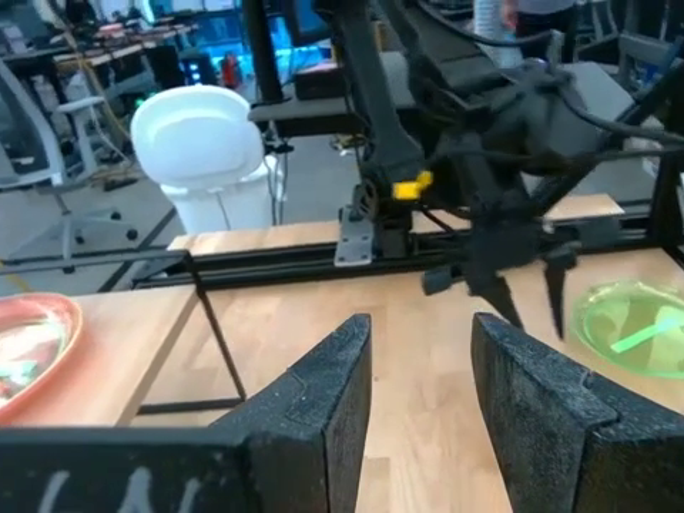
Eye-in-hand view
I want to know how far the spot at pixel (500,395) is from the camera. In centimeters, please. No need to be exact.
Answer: The camera is 8 centimeters from the spot at pixel (500,395).
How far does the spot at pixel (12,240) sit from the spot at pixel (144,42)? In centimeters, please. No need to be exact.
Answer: It's about 256 centimeters.
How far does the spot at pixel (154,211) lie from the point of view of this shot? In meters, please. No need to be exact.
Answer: It's roughly 3.02 meters from the lens.
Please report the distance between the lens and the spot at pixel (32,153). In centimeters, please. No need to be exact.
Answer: Somewhere near 240 centimeters.
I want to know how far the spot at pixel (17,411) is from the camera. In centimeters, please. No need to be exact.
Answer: 30 centimeters or so.
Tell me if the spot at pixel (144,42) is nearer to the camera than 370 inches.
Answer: yes
